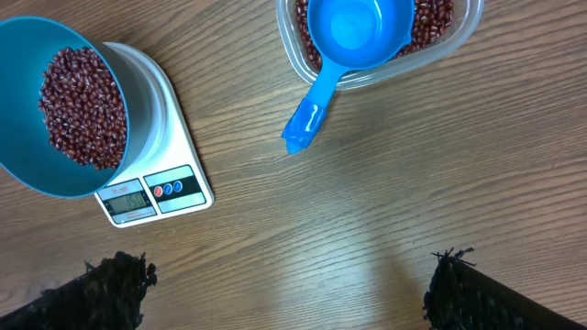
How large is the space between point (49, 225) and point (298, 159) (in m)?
0.386

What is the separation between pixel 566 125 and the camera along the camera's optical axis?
0.305m

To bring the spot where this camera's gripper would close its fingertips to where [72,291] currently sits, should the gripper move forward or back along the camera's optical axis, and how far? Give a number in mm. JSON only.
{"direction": "back", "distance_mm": 29}

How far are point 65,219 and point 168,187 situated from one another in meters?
0.191

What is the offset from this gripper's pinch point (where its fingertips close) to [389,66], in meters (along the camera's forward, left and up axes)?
(0.162, -0.085, 0.119)

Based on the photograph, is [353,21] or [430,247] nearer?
[353,21]

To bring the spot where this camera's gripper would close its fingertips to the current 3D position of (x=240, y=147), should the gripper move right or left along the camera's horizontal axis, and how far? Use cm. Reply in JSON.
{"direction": "left", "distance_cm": 6.1}

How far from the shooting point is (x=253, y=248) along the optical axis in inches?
15.57

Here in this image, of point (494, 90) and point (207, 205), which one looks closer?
point (494, 90)

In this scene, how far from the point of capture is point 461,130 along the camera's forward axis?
322mm

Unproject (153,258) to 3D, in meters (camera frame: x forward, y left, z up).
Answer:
(0.422, 0.196, -0.135)

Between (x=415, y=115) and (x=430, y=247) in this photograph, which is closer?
(x=415, y=115)

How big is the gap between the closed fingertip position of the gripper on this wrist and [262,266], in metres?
0.324

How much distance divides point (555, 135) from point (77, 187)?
1.657 ft

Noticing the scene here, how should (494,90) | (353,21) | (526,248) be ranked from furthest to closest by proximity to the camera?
(526,248), (494,90), (353,21)

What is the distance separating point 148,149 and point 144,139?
0.093 feet

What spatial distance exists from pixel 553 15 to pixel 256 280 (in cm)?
44.3

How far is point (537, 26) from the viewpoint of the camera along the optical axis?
288 millimetres

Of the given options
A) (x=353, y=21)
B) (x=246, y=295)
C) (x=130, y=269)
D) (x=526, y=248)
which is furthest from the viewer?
(x=246, y=295)

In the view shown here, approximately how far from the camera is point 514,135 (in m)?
0.315

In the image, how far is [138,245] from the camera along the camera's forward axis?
0.420 m

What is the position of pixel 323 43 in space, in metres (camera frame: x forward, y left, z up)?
(0.253, -0.028, 0.102)

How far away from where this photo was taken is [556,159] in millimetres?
315

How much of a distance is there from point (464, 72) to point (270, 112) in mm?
212

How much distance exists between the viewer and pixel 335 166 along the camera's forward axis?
1.155ft

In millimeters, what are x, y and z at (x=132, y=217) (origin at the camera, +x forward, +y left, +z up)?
(392, 210, -72)

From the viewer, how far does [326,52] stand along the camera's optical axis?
0.250m
